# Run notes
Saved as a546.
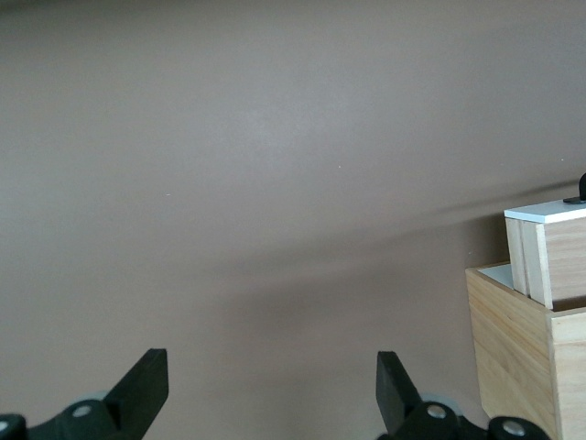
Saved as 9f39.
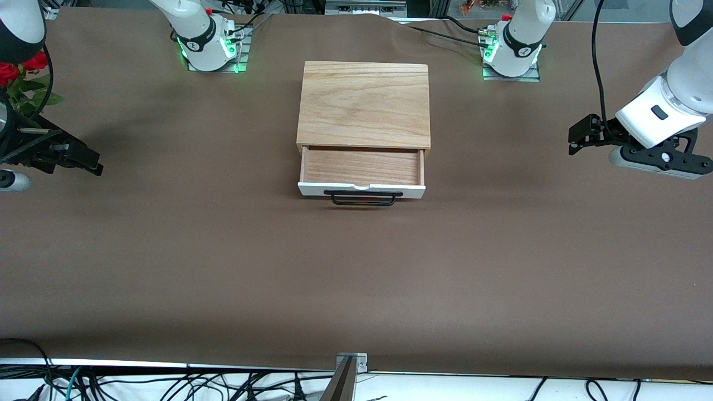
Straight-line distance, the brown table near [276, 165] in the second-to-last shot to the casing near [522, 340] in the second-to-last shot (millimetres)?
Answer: 415 mm
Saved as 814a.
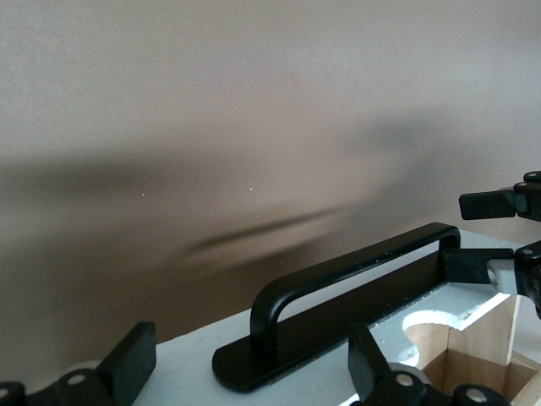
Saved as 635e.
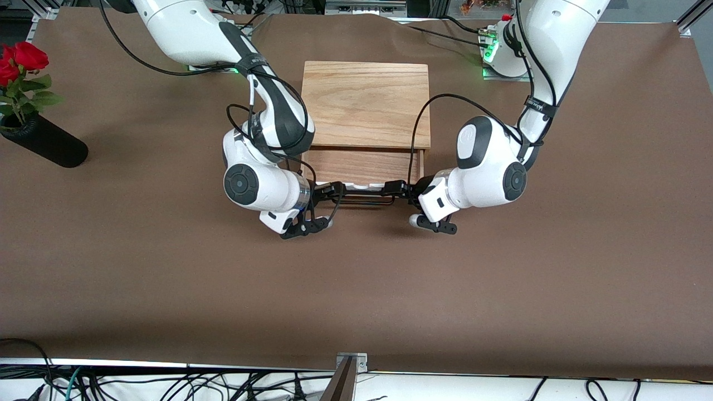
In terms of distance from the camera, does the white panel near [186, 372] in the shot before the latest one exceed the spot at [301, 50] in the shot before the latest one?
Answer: no
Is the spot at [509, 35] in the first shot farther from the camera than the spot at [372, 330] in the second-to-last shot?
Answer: yes
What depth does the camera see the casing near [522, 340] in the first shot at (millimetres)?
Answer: 446 mm
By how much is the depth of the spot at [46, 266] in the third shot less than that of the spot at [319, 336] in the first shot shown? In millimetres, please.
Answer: 374 mm
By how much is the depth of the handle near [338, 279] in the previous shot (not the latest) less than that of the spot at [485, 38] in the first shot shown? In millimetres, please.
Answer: 361 mm
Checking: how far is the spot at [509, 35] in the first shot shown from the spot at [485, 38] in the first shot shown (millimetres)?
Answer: 36 mm
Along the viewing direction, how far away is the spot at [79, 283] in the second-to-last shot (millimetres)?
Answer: 243 mm
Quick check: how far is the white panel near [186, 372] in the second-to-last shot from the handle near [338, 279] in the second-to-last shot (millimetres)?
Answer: 85 mm
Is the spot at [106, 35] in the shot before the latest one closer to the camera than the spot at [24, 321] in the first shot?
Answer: yes
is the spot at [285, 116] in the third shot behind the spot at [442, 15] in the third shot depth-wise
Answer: no
